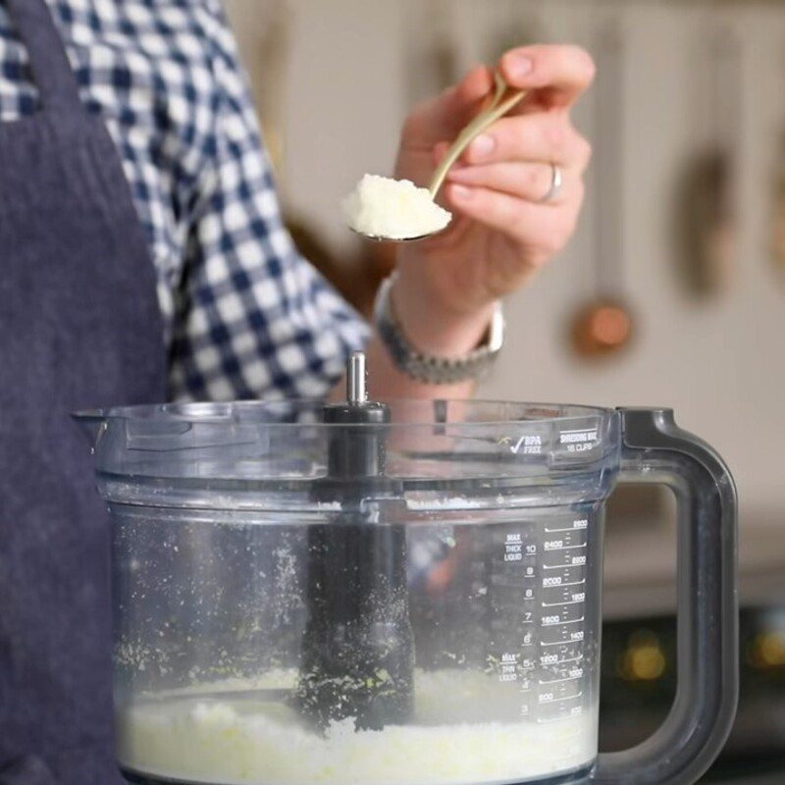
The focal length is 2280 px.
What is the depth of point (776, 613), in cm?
187.4
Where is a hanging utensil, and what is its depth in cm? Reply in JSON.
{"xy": [607, 198], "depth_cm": 223.9}
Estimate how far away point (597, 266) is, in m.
2.236
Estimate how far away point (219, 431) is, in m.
0.759
